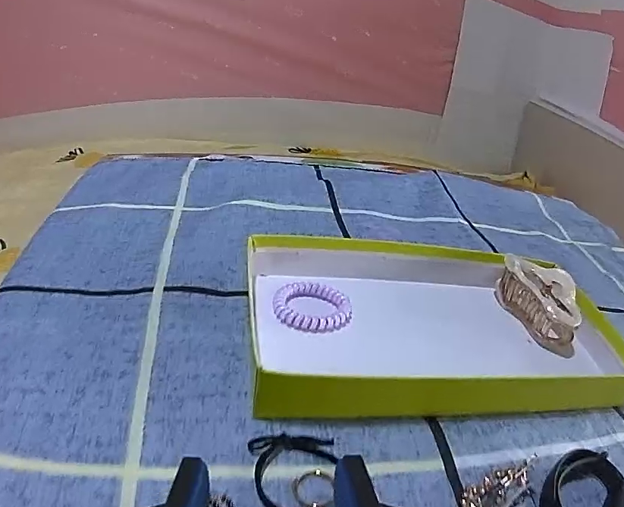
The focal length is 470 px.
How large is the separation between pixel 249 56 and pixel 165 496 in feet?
4.58

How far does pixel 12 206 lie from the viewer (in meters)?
1.03

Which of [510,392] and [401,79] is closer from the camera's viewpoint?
[510,392]

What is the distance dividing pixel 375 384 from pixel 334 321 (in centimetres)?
8.5

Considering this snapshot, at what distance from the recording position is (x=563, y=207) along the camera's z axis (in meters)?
0.65

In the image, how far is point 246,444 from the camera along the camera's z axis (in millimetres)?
215

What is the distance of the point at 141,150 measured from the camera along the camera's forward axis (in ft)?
4.57

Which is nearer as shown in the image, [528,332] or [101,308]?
[101,308]

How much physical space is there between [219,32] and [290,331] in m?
1.28

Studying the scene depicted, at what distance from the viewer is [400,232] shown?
46.9cm

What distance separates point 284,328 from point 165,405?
0.10m

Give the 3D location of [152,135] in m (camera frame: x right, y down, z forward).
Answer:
(-0.504, -0.403, 1.430)

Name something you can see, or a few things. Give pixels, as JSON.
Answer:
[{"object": "ring charm", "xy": [296, 488]}]

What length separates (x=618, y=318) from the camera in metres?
0.40

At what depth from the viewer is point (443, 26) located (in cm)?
136.9

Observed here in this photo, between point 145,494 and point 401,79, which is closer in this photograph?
point 145,494

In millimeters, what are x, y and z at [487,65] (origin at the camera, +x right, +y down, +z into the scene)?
(602, -667, 1435)

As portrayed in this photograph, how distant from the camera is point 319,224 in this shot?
0.46 m
